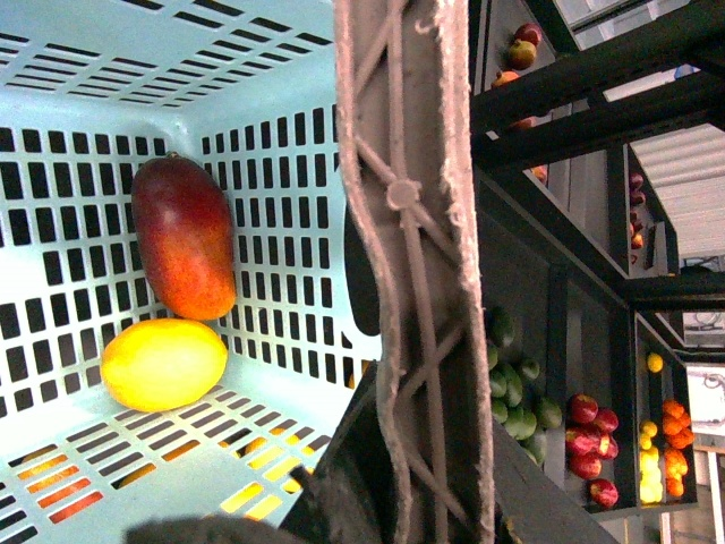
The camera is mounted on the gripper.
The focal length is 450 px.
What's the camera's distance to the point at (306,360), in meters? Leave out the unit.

0.317

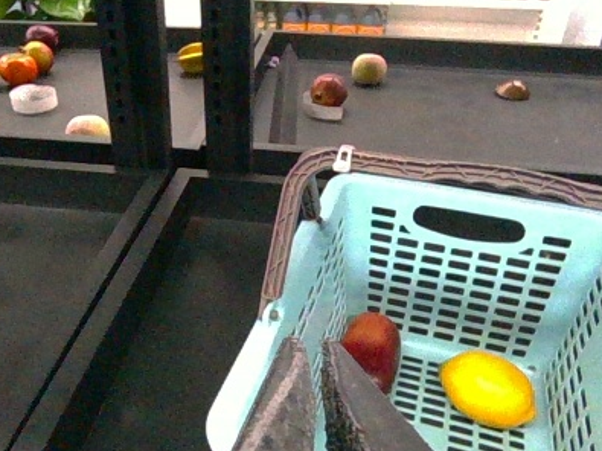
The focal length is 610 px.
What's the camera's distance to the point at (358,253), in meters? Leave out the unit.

0.662

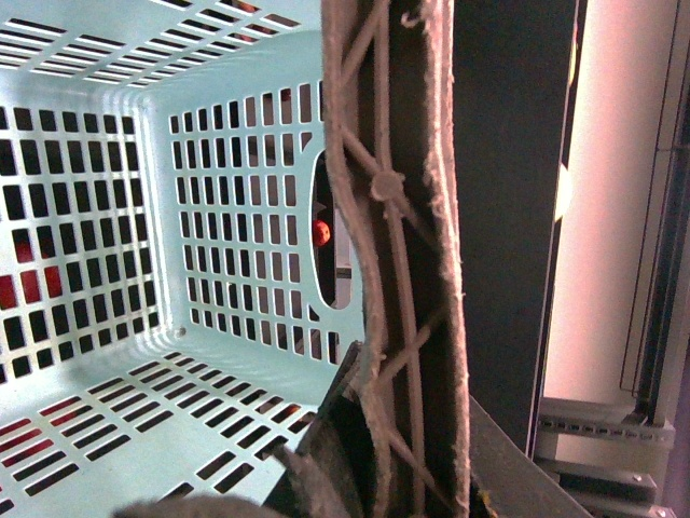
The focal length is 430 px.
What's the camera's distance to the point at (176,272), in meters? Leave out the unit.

0.366

